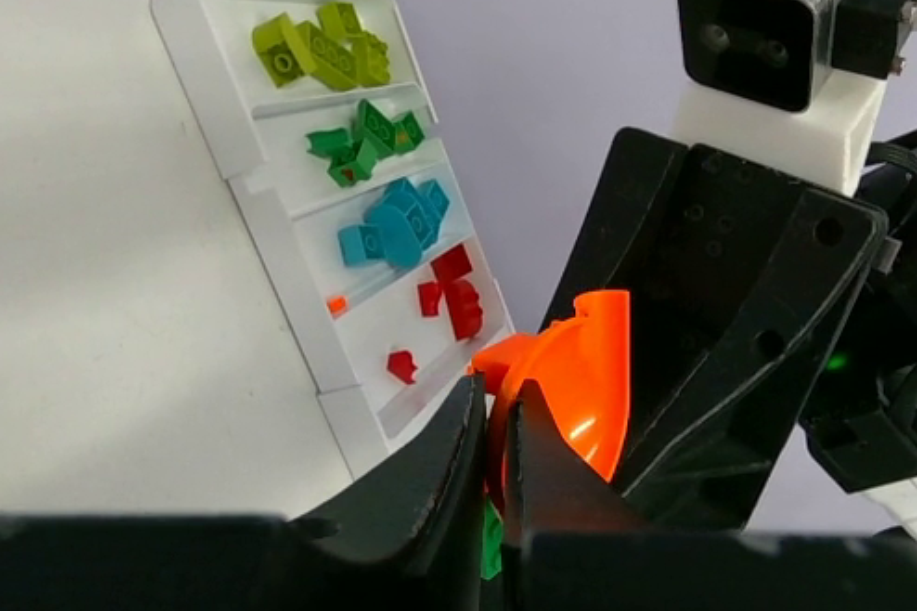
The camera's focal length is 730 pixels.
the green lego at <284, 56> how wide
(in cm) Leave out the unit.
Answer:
3.6
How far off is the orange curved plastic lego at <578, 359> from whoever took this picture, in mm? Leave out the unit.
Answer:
152
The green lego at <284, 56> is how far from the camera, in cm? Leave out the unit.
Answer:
55.9
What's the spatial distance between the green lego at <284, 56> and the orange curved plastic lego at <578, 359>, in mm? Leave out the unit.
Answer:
497
